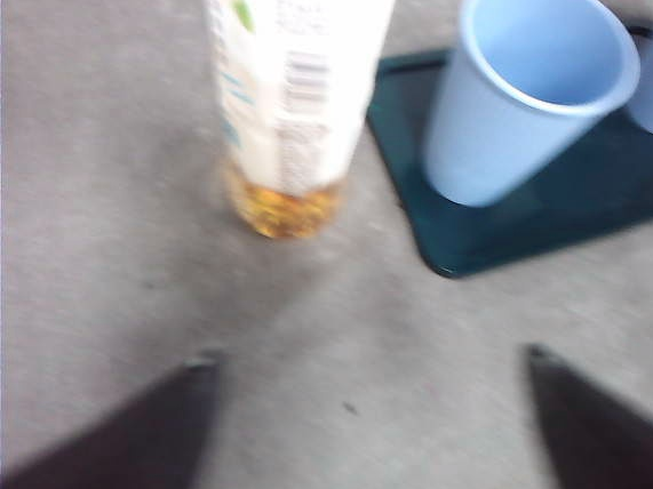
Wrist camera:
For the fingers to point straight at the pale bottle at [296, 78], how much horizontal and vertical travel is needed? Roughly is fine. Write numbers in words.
left: three centimetres; up: six centimetres
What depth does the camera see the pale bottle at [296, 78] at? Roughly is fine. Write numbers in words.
nineteen centimetres
